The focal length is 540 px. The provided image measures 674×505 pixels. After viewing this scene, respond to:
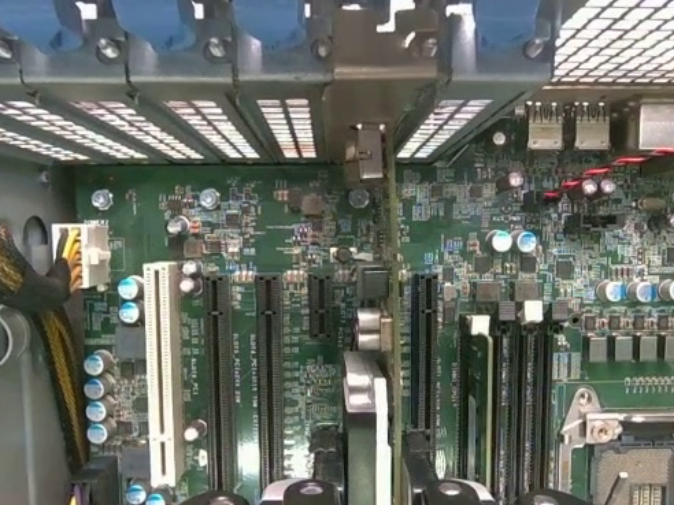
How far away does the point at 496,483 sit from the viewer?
215mm

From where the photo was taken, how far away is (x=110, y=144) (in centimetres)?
17.1

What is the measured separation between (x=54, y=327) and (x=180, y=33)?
0.455ft

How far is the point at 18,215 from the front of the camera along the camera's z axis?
0.187 m

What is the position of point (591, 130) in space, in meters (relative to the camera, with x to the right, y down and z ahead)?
(0.095, -0.045, 0.200)

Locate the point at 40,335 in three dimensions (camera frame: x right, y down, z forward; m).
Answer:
(-0.108, 0.031, 0.196)

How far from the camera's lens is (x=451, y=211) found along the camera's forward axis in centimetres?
21.6

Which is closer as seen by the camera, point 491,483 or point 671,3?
point 671,3

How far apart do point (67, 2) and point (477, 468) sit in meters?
0.206

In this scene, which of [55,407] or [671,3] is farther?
[55,407]

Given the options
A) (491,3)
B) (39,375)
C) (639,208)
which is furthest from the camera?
(639,208)

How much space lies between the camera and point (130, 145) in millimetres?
174

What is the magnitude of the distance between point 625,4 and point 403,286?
122 millimetres

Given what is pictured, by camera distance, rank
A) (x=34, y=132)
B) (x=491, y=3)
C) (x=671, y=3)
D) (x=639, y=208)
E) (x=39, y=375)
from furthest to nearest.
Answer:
1. (x=639, y=208)
2. (x=39, y=375)
3. (x=34, y=132)
4. (x=671, y=3)
5. (x=491, y=3)

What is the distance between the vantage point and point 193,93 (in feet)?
0.375

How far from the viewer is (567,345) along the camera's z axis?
216mm

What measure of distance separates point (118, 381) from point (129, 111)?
125mm

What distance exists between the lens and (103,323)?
21.4 cm

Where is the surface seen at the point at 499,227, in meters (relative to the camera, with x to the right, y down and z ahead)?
(0.065, -0.010, 0.216)

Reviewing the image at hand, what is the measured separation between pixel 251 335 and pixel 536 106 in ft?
0.457

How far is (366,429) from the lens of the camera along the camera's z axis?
13.2 cm

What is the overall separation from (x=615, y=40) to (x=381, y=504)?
0.135 meters

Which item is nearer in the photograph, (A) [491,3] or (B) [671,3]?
(A) [491,3]
